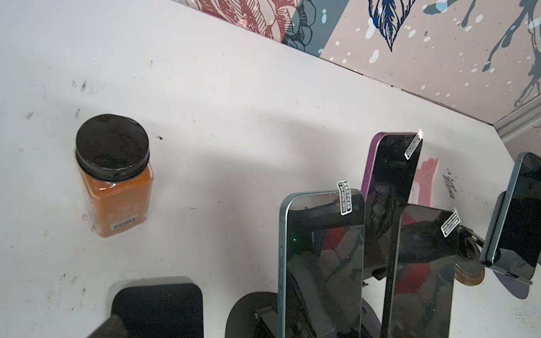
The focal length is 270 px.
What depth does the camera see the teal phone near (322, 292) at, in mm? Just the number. 188
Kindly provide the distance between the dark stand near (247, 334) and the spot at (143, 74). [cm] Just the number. 30.2
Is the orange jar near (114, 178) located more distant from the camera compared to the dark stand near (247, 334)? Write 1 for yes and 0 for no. 0
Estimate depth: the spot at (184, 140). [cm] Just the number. 31.8
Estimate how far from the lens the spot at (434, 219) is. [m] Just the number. 0.237
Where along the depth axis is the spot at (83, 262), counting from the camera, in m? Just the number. 0.218
